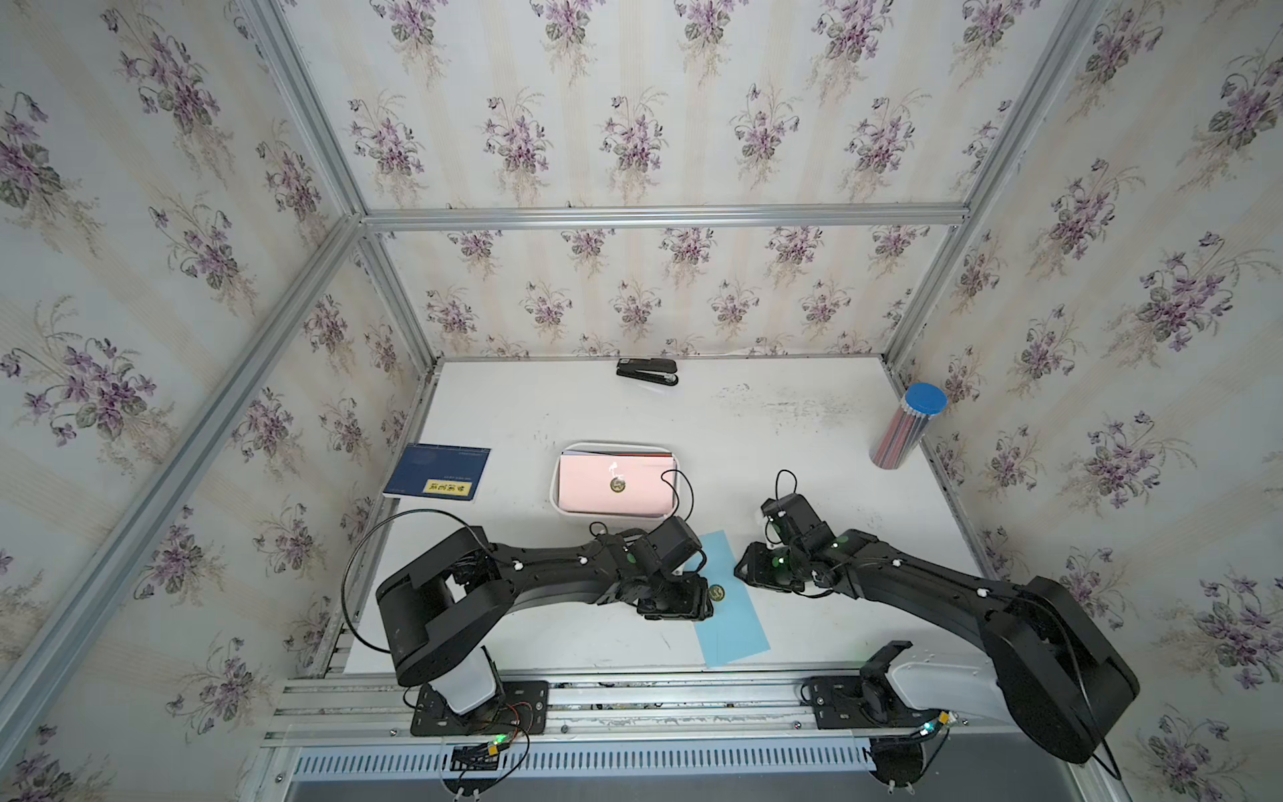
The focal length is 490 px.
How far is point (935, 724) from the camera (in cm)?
71.5
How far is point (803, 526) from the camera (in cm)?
69.8
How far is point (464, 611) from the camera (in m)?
0.439
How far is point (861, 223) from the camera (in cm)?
101.6
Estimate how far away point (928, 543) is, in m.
0.934
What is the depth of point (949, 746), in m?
0.717
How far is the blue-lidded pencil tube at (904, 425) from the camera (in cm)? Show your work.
Real span ≈ 21.1 cm
Edges: (872, 465), (937, 385)
Span in the image = √((937 − 872)² + (465 − 385)²) = 103 px
Depth = focal length × real span / span in the image = 490 × 21.1 / 103 = 100.4 cm
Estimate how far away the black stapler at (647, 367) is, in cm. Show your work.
Real span ≈ 15.0 cm
Edges: (617, 361), (677, 373)
Span in the image = √((677 − 617)² + (373 − 361)²) = 61 px
Depth = focal length × real span / span in the image = 490 × 15.0 / 61 = 120.5 cm
